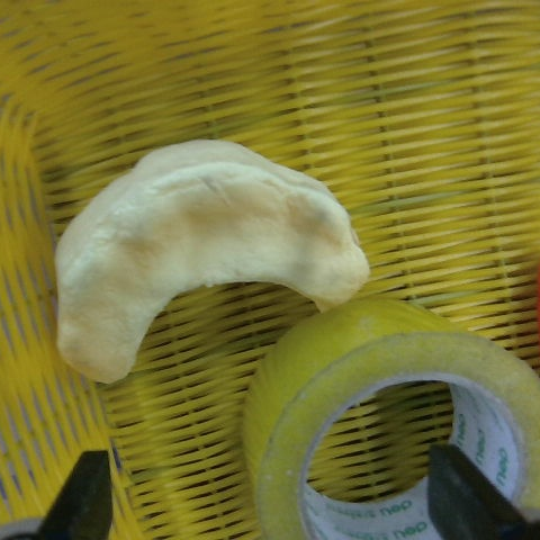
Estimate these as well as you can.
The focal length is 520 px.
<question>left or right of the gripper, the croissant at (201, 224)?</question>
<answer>Confirmed: left.</answer>
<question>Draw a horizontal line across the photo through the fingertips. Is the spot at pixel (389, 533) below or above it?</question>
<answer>In the photo, the spot at pixel (389, 533) is below the fingertips.</answer>
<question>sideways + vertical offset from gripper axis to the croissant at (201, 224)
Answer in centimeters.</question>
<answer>You'd move 2.1 cm to the left and 7.2 cm up.</answer>
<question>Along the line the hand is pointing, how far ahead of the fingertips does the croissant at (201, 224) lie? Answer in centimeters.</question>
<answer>2.1 cm along the approach axis.</answer>
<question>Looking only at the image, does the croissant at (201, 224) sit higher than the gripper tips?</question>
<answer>Yes.</answer>
